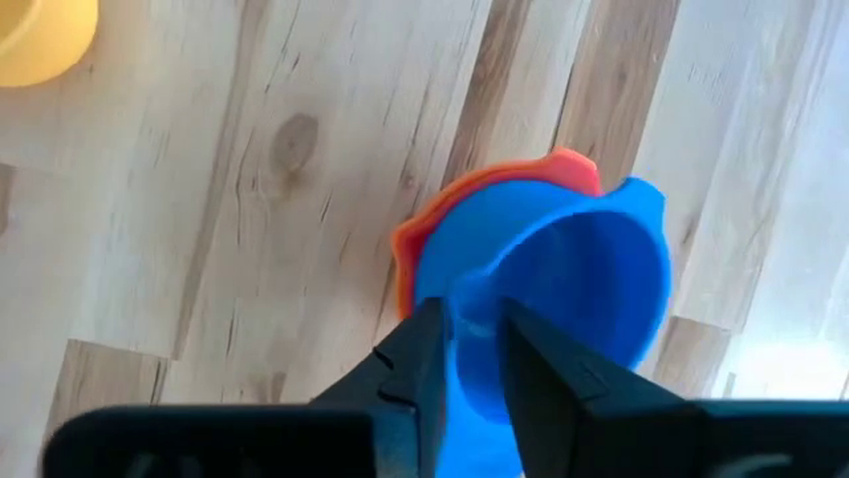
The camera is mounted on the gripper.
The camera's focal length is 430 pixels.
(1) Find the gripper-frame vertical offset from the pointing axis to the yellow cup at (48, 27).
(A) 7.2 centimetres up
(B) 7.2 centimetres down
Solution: A
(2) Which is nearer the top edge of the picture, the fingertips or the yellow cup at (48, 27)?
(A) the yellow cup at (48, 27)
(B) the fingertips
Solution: A
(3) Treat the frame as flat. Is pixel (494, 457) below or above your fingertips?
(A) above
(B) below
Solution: B
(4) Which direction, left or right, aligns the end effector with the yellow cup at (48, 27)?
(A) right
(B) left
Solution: B
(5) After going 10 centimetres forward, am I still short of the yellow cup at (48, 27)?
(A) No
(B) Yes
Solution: A
